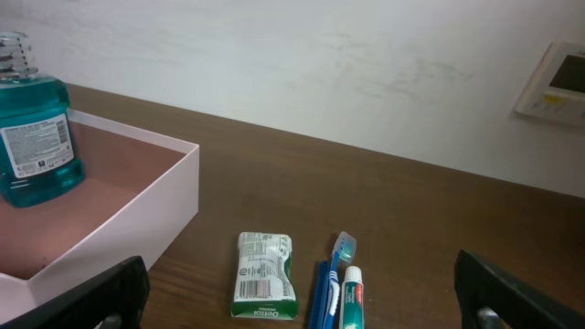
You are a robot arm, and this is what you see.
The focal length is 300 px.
<question>Poking the bottle at pixel (x=41, y=165) so it moves toward the image's vertical centre line: left or right side?</question>
<answer>left</answer>
<question>If the bottle at pixel (x=41, y=165) and the toothbrush at pixel (x=345, y=243) were accidentally swapped, on which side of the bottle at pixel (x=41, y=165) would the toothbrush at pixel (x=345, y=243) then be, left or right?</question>
<answer>left</answer>
<question>Were the toothbrush at pixel (x=345, y=243) dragged directly away from the gripper, would it drift right or left in this view?</question>
<answer>right</answer>
